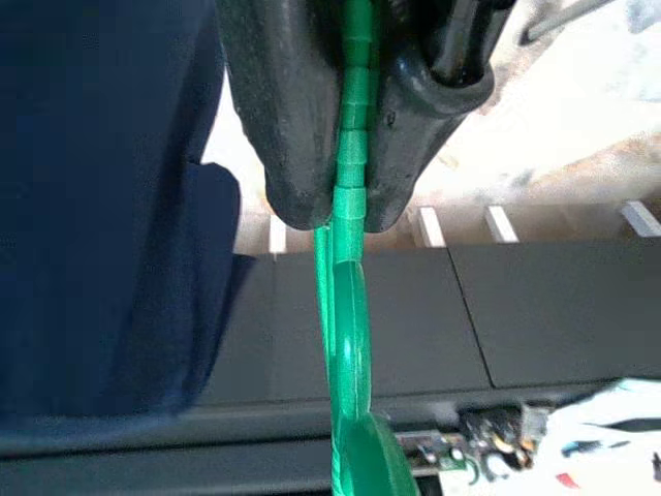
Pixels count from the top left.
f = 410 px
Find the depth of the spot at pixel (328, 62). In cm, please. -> Looks like 6 centimetres.
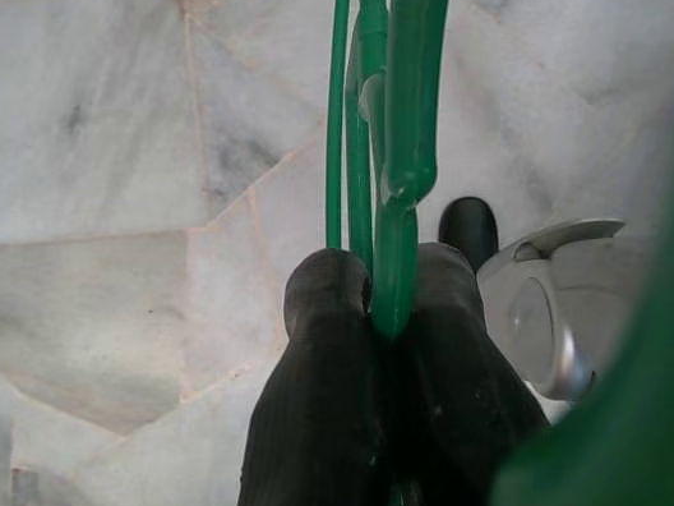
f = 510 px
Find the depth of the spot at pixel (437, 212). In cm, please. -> Looks like 63 centimetres.
